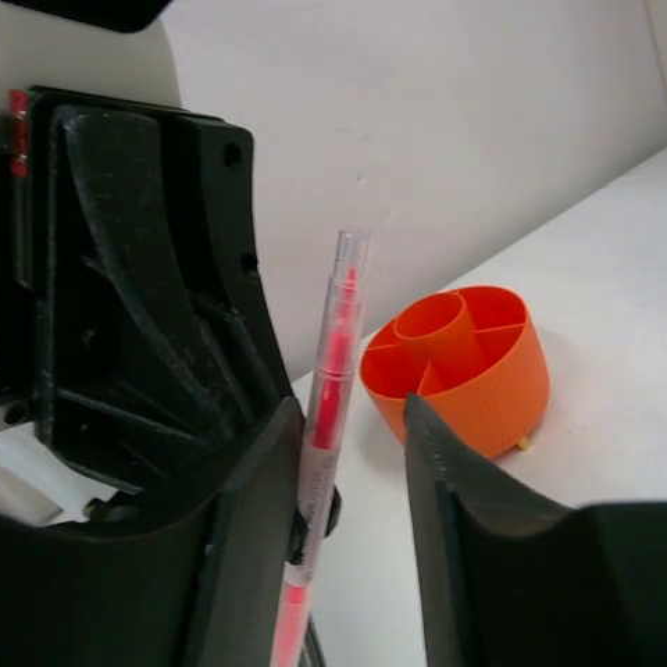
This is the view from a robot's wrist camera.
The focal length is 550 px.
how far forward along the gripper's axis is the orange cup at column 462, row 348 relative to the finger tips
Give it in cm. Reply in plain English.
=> The approach-axis offset between the TCP and the orange cup at column 462, row 348 is 18.7 centimetres.
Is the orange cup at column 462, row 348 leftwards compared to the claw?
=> no
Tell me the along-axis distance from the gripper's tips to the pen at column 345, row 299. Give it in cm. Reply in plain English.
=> Only counting the approach direction, the pen at column 345, row 299 is forward of the fingertip plane by 0.7 centimetres.
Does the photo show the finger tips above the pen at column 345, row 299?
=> No.
